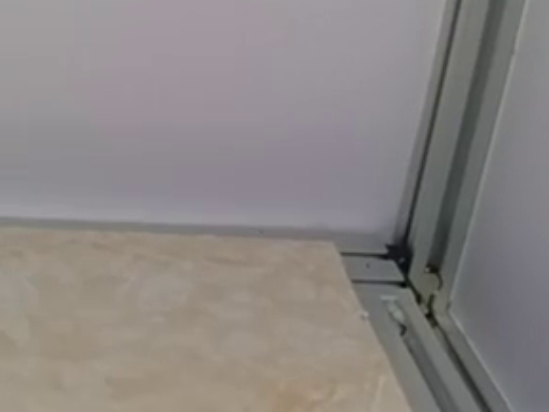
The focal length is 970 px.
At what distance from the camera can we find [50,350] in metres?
0.374

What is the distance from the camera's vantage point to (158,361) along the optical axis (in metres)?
0.379

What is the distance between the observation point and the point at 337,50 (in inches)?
19.44

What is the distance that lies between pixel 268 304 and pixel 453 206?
0.142m

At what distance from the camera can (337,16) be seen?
486 millimetres

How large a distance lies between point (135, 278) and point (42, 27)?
0.435 feet

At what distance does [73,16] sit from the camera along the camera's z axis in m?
0.461

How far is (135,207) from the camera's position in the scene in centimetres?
51.5

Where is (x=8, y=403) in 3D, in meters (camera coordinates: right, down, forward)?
(-0.097, 0.071, 0.340)

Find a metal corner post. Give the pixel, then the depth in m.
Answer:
(475, 52), 0.492 m

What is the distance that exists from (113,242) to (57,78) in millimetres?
88

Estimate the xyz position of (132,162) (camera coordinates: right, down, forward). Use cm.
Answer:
(-7.4, -2.3, 50.1)

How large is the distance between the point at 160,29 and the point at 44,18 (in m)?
0.057

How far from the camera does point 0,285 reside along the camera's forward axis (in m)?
0.412

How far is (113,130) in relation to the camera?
0.491m
